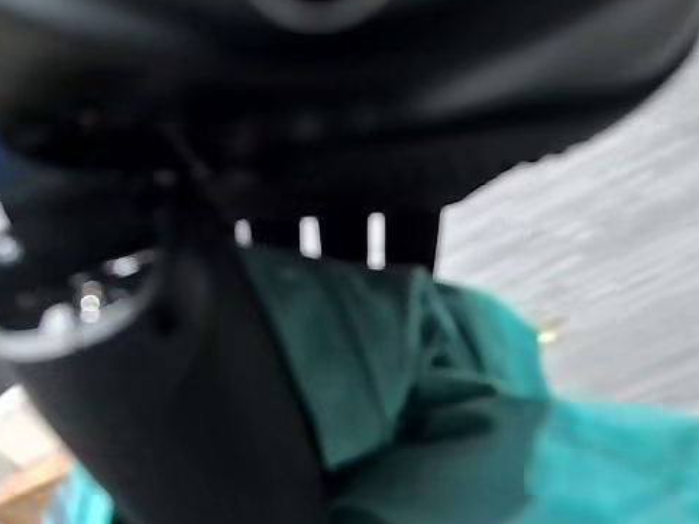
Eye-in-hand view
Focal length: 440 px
**Quick one: depth of the surface at (x=197, y=511)?**
The camera is 6.1cm from the surface at (x=197, y=511).

**What's the range from the camera to the surface at (x=641, y=226)?**
The depth is 127.0cm.

**Tell me the distance from the viewpoint to the surface at (x=404, y=39).**
Roughly 4.8cm.

